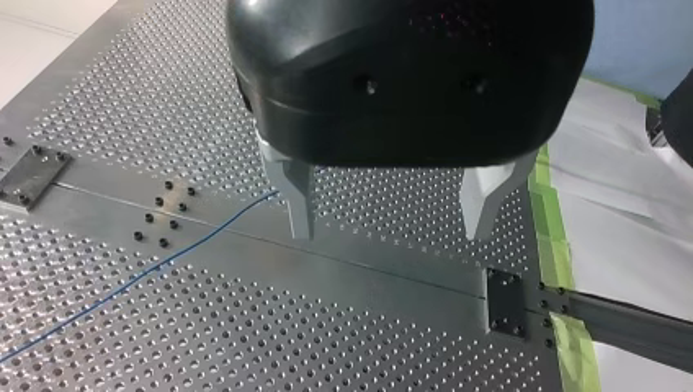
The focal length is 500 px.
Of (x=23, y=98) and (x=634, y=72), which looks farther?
(x=634, y=72)

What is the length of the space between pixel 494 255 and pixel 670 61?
2.998 ft

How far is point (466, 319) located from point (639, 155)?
25.25 inches

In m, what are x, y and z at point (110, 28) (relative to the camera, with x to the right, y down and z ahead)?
(-0.414, -0.314, 0.855)

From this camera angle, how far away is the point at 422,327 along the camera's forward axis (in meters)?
0.609

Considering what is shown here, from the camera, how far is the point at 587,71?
4.172 feet

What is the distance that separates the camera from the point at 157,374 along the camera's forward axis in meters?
0.501

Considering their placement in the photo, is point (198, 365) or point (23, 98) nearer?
point (198, 365)

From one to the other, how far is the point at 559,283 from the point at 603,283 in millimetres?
78

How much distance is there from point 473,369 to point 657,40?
1094 millimetres

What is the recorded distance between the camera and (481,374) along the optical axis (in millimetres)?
584

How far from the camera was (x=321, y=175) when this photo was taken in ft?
2.431

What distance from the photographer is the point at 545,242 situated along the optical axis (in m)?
0.758

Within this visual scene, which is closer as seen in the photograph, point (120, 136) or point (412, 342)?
point (412, 342)

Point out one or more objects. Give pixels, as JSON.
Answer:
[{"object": "cable", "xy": [164, 262]}]

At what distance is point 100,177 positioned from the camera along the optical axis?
646 mm

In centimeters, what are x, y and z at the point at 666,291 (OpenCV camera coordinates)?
(47.5, 12.1, 75.4)

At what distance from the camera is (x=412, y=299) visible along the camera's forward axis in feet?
2.076
